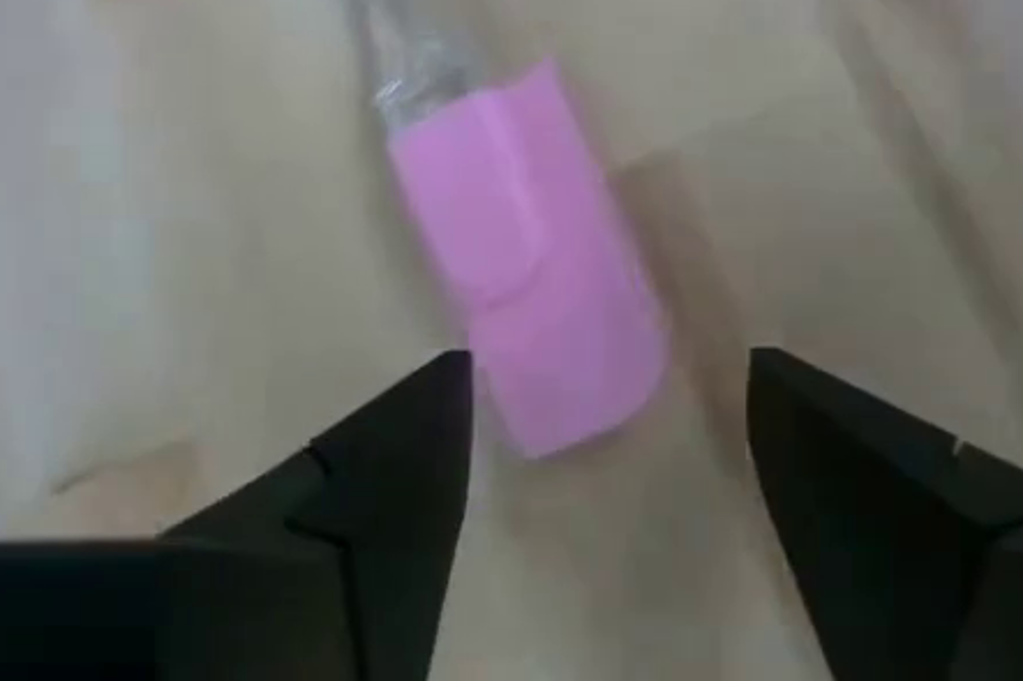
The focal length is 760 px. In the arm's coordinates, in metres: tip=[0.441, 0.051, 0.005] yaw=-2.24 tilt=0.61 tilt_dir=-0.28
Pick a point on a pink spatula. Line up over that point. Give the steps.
Pink spatula: at (529, 289)
Where the gripper would land: (645, 393)
Error right in the picture ≈ -0.019 m
Error up in the picture ≈ 0.017 m
Picture right, in the arm's axes = (cos(yaw), sin(yaw)) = (cos(-2.24), sin(-2.24)) = (-0.620, -0.784)
Picture up, in the arm's axes = (-sin(yaw), cos(yaw)) = (0.784, -0.620)
Move = error right * picture right + error up * picture up = -0.019 * (-0.620, -0.784) + 0.017 * (0.784, -0.620) = (0.025, 0.004) m
New position = tip + move = (0.441, 0.051) + (0.025, 0.004) = (0.466, 0.055) m
Length of the move = sqrt(0.025^2 + 0.004^2) = 0.025 m
Lined up before the move (within 0.02 m)? 0.025 >= 0.02, so no
